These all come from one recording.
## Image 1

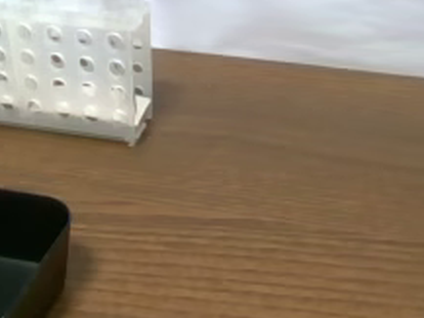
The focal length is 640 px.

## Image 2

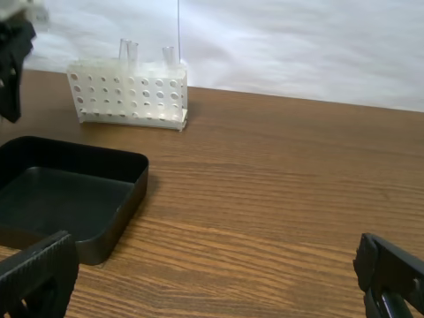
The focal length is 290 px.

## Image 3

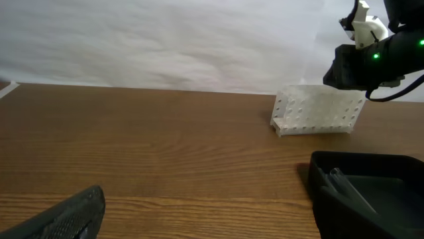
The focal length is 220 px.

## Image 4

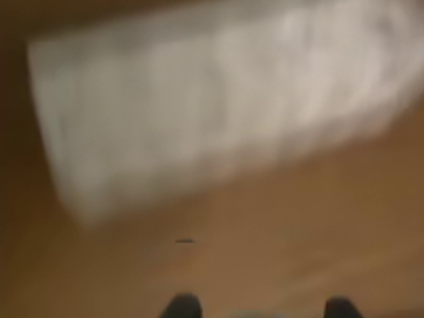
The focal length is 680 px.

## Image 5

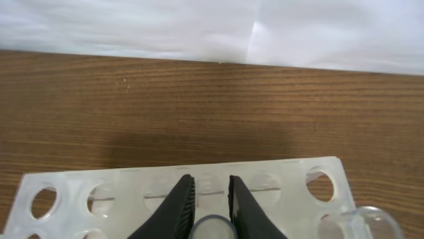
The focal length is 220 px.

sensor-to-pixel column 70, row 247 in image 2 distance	0.096 m
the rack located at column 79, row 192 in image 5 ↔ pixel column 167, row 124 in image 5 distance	0.128 m
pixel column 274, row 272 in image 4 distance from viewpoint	0.364 m
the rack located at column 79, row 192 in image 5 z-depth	0.114 m
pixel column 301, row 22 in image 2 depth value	0.519 m
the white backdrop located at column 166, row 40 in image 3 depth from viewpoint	0.565 m
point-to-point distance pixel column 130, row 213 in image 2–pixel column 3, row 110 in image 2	0.162 m
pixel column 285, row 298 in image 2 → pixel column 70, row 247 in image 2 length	0.207 m
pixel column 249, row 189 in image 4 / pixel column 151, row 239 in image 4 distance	0.059 m
